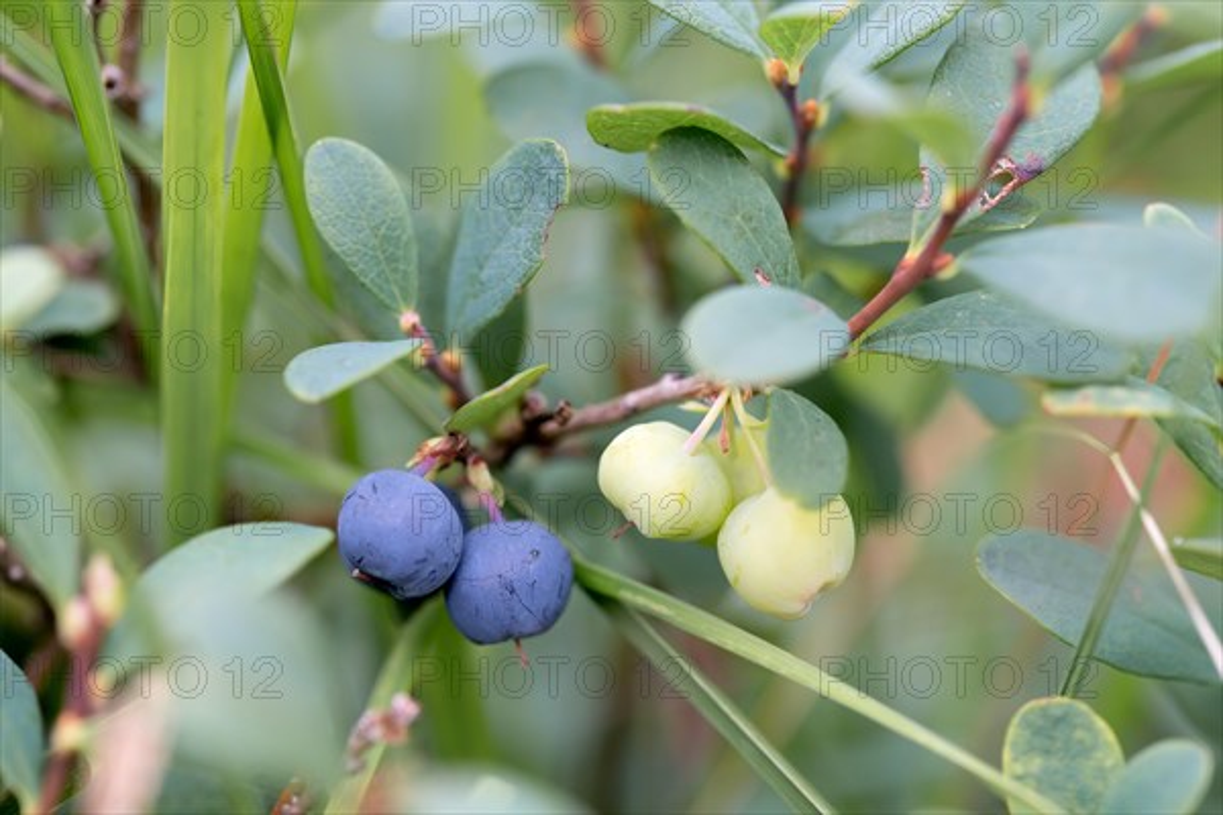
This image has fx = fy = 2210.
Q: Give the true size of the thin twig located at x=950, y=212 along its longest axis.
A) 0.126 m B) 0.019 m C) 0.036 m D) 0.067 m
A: B
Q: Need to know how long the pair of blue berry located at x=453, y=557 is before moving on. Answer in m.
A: 0.015 m.
